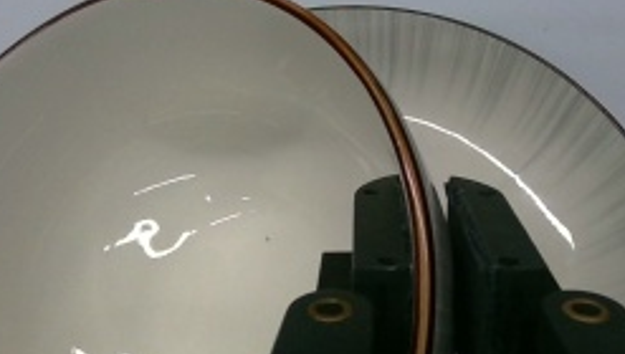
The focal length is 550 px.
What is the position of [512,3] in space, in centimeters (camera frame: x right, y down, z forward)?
(7.2, -6.3, 19.3)

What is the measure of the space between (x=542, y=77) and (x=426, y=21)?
1.48 inches

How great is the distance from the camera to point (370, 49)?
16.5 cm

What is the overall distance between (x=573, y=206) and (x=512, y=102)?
3.3 cm

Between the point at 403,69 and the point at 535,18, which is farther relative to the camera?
the point at 535,18

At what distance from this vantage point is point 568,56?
17.7 cm

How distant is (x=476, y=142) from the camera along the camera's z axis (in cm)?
15.5

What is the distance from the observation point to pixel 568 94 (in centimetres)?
13.9

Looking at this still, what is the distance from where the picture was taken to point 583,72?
0.17 m

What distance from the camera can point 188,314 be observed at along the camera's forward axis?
0.450 ft

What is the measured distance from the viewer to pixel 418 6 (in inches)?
7.98

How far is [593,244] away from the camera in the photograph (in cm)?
13.1

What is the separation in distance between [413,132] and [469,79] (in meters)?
0.02

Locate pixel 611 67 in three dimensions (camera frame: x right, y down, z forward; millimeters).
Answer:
(98, -36, 171)

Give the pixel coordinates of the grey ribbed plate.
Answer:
(588,178)

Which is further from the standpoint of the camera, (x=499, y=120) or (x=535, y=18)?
(x=535, y=18)
